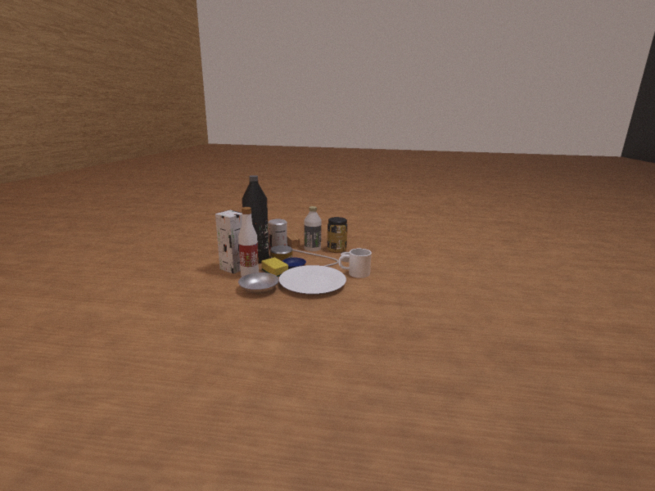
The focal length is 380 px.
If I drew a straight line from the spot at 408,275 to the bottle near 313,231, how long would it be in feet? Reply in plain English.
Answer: It comes to 1.3 feet.
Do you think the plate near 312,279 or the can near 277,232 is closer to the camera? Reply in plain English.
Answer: The plate is nearer the lens.
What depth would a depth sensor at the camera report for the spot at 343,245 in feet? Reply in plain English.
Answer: Approximately 4.9 feet.
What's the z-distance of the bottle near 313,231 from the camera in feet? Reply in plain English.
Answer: 4.9 feet or so.
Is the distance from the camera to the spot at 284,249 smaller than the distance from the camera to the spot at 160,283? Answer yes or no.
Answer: No
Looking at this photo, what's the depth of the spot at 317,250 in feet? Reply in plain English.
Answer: Around 5.0 feet.
